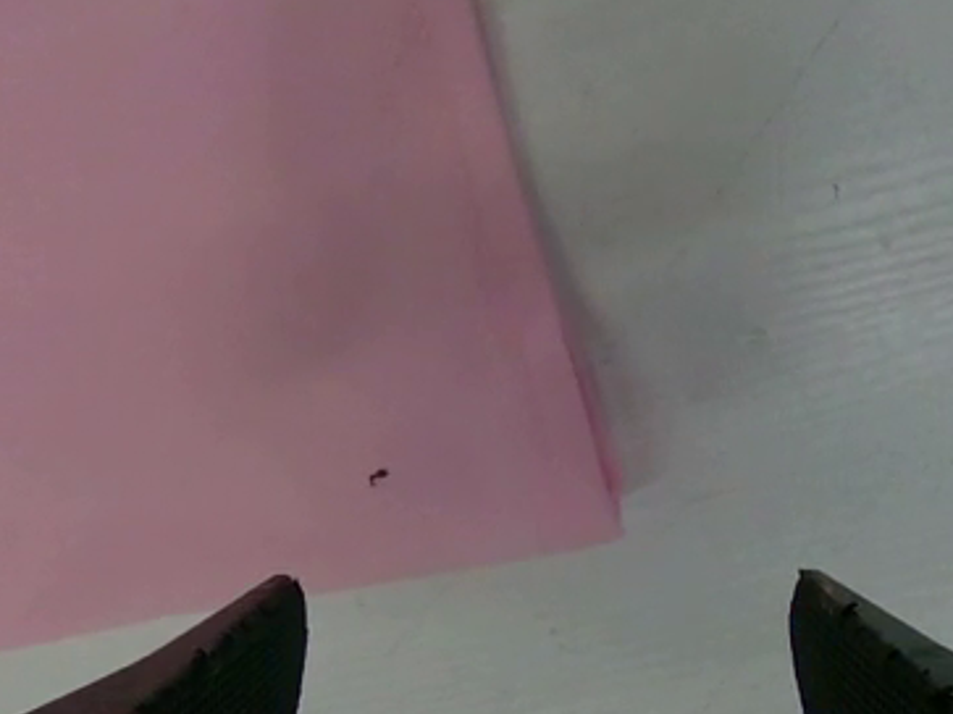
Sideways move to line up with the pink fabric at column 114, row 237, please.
It's 0.084 metres to the left.
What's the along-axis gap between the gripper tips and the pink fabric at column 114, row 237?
Still 0.076 metres.
